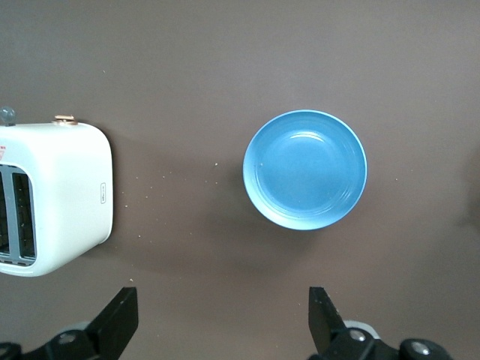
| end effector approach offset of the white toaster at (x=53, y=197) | 24.3 centimeters. |
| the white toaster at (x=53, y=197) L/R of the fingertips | Left. |
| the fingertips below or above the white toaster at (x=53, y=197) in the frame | Below. |
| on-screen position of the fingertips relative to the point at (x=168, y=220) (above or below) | Below. |
